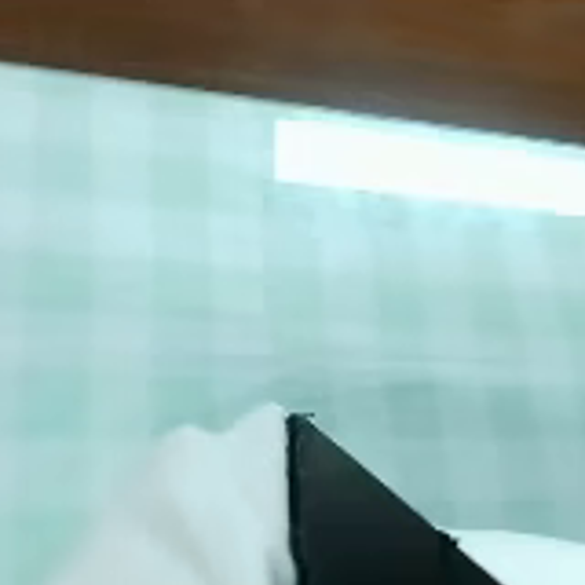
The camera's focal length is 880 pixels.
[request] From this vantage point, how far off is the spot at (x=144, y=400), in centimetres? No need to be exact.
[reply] Depth: 53 cm.
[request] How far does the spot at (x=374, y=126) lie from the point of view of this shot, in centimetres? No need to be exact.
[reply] Roughly 68 cm from the viewpoint.
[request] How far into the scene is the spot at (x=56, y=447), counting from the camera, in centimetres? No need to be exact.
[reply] Maybe 50 cm.
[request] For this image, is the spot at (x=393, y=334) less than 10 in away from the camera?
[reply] no
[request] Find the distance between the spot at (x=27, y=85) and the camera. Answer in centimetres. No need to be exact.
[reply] 59 cm from the camera.
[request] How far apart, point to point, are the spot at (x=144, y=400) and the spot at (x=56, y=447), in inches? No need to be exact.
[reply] I'd say 2 in.
